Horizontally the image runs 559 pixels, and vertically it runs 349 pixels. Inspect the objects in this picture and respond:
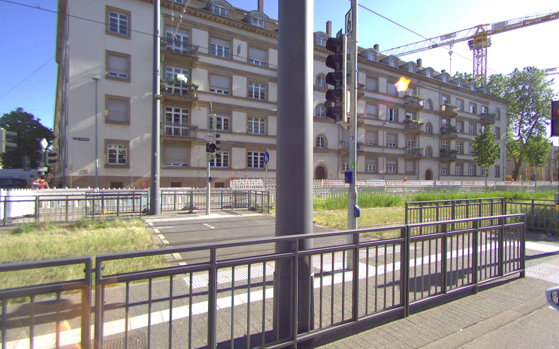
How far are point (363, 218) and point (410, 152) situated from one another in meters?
29.9

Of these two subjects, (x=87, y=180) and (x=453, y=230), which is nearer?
(x=453, y=230)

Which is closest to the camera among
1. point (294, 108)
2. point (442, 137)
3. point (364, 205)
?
point (294, 108)

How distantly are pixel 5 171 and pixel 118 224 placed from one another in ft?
101

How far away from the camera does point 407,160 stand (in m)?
38.3

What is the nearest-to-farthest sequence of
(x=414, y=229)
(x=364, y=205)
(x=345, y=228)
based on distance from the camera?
(x=414, y=229)
(x=345, y=228)
(x=364, y=205)

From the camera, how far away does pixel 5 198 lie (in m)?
10.0

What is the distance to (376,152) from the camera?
35042mm

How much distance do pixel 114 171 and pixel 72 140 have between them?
3262 mm

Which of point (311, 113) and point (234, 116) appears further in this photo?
point (234, 116)

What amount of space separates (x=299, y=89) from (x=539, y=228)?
9946 millimetres

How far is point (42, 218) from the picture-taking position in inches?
340

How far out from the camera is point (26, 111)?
45.5m

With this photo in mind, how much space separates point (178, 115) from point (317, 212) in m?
16.7

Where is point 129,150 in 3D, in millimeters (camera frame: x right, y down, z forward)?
(-11574, -1913, 21824)

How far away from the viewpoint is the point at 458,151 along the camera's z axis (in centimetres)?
4392

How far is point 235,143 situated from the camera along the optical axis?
85.5ft

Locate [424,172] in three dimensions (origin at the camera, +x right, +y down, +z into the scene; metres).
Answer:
(19.88, -0.48, 40.00)

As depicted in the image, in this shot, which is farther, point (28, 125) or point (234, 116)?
point (28, 125)

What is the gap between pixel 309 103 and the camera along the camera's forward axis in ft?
8.61

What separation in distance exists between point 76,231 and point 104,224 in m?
1.10

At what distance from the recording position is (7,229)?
7979 mm

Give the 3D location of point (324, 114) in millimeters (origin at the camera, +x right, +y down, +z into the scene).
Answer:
(700, -977, 4671)
